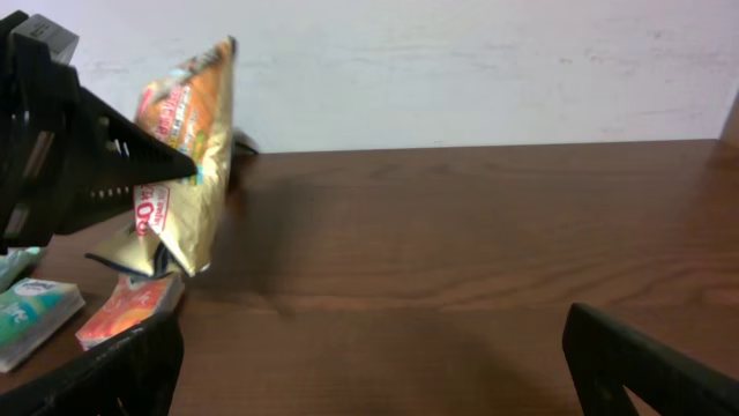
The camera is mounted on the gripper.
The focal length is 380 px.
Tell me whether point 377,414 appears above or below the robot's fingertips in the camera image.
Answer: below
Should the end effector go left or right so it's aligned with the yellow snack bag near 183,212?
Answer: left
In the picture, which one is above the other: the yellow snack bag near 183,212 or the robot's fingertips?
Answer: the yellow snack bag near 183,212
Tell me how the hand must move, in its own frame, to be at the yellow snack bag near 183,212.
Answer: left: 0.126 m / down: 0.038 m / forward: 0.157 m
